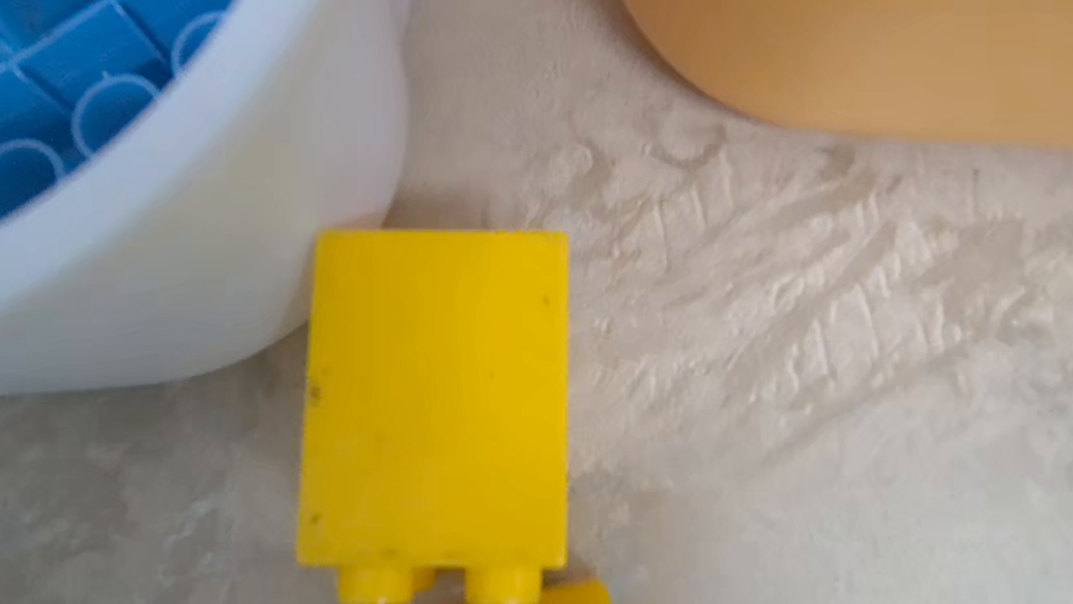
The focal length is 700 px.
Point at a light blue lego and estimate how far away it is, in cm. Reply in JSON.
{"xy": [12, 113], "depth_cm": 10.0}
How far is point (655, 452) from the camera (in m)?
0.114
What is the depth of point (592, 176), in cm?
12.2
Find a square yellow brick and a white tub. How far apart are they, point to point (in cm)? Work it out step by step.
Square yellow brick: at (434, 467), depth ~ 8.2 cm
White tub: at (171, 290), depth ~ 7.1 cm
Difference in the image plane ~ 3.1 cm
Depth difference = 8.2 - 7.1 = 1.1 cm
Distance = sqrt(difference in the image plane**2 + depth difference**2) = sqrt(3.1**2 + 1.1**2) = 3.3 cm
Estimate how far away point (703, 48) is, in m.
0.104
